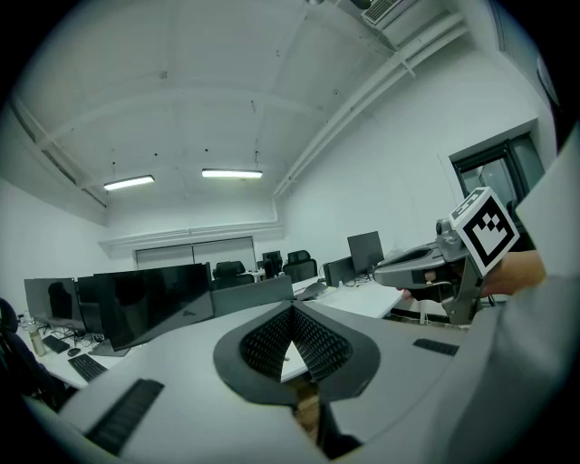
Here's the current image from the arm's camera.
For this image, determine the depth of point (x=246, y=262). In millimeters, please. 4047 mm from the camera.
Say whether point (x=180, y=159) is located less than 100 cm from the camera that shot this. No.
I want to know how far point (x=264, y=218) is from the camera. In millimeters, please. It's roughly 3947 mm from the lens.
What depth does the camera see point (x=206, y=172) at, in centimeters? Somewhere near 226.7 cm.
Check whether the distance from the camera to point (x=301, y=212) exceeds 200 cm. Yes.
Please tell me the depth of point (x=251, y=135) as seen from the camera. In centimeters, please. Its depth is about 232.7 cm.
